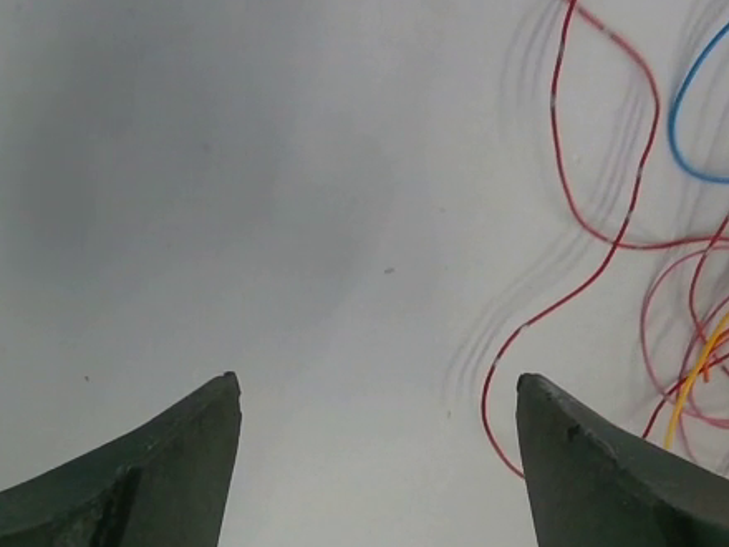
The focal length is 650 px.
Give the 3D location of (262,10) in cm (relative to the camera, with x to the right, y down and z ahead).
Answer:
(-2.9, -7.6, 19.2)

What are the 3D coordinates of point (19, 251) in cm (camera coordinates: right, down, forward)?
(-9.9, -0.6, 18.9)

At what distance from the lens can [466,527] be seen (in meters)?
0.239

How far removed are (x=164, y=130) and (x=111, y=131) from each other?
1.5 cm

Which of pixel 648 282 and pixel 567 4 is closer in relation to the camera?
pixel 567 4

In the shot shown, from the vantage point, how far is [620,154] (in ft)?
0.739

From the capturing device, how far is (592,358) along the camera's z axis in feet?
0.780

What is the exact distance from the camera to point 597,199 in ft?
0.742

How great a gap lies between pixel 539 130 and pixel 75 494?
0.600ft

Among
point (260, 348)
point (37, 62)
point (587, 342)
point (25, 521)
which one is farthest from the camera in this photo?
point (587, 342)

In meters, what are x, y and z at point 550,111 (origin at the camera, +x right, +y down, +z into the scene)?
(0.062, -0.054, 0.217)

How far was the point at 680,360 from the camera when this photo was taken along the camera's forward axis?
0.247m

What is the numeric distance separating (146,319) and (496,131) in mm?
126

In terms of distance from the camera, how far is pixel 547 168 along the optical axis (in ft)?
0.722

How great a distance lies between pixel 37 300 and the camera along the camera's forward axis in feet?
0.630

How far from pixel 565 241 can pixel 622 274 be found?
2.7cm

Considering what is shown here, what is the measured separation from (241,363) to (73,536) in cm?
13.9

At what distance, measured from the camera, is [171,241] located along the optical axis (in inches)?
7.77

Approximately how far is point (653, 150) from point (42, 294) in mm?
206

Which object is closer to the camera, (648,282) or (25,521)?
(25,521)

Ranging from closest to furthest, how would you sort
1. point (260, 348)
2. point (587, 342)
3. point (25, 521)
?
point (25, 521) → point (260, 348) → point (587, 342)

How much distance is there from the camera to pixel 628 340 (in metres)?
0.240

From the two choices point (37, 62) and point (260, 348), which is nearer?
point (37, 62)
